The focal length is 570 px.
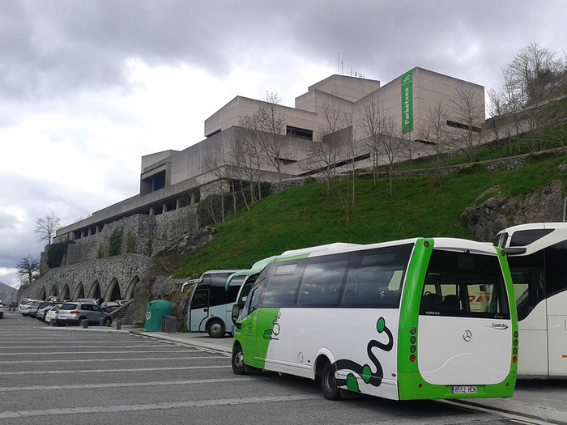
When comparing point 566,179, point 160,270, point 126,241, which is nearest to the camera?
point 566,179

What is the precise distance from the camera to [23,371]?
1287cm

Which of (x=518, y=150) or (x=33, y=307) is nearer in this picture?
(x=518, y=150)

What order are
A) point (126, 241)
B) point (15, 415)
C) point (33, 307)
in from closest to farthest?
point (15, 415) < point (33, 307) < point (126, 241)

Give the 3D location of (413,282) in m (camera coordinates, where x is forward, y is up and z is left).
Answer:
(8.35, -1.02, -1.91)

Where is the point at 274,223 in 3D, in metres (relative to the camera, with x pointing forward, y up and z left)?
(43.44, -0.80, 0.65)

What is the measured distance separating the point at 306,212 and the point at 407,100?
1963cm

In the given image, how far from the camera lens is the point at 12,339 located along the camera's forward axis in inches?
908

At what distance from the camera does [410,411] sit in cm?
884

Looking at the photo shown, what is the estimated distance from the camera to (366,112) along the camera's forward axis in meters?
58.3

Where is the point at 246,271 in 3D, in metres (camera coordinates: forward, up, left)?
(26.34, -2.74, 1.71)

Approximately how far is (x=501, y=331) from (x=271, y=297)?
16.4ft

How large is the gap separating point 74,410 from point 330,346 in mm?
4169

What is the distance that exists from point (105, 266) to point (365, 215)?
34.5 metres

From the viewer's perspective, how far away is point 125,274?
57.8m

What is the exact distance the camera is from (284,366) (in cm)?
1120

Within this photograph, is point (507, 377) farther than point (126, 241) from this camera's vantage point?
No

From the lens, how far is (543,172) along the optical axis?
108 feet

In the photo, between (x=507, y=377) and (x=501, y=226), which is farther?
(x=501, y=226)

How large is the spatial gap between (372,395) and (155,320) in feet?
76.4

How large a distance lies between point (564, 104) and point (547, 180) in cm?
1219

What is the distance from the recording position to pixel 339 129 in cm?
6069

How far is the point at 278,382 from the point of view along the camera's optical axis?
1204 cm
